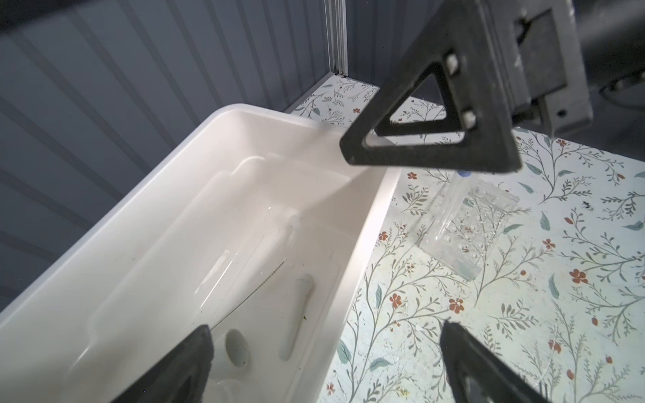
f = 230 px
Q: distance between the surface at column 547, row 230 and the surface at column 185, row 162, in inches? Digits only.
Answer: 19.4
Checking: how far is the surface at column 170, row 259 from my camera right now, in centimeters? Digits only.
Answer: 27.8
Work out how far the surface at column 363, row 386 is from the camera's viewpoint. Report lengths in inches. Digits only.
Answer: 10.4
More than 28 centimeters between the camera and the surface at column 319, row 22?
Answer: Yes
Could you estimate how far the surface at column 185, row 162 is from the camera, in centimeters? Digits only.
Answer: 26.9
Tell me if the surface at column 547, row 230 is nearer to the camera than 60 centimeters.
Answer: Yes
